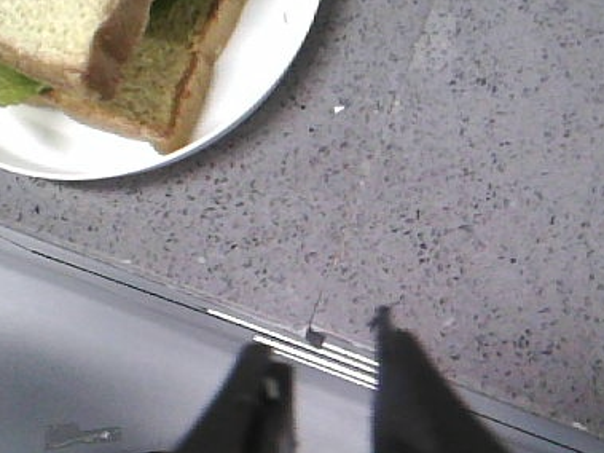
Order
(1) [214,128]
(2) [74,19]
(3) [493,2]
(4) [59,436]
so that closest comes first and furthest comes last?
1. (2) [74,19]
2. (1) [214,128]
3. (3) [493,2]
4. (4) [59,436]

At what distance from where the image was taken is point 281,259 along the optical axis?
0.295 m

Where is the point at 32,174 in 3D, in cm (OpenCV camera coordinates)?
(-10.3, -2.0, 30.1)

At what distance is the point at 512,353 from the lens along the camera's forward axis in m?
0.273

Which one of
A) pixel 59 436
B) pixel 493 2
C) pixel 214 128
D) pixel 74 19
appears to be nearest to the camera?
pixel 74 19

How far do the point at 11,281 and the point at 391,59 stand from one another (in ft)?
3.400

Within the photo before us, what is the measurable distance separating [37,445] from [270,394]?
115.2 cm

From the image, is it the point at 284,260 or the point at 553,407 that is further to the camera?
the point at 284,260

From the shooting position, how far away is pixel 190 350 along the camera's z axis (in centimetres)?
114.7

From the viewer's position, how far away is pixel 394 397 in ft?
0.310

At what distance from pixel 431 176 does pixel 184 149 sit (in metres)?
0.093

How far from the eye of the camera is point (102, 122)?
307 mm

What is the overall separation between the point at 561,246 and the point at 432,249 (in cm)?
4.5

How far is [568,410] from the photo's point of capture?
0.264 metres

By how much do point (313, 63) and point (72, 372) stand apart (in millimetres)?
957

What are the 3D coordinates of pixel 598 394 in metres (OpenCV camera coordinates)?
(0.098, 0.056, 0.264)

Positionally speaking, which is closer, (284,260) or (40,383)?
(284,260)

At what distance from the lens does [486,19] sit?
1.015 ft

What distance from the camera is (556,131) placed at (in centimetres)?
29.2

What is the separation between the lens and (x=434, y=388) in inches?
3.75

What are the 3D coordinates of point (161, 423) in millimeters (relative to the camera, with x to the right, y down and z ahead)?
(-197, 276, 1131)
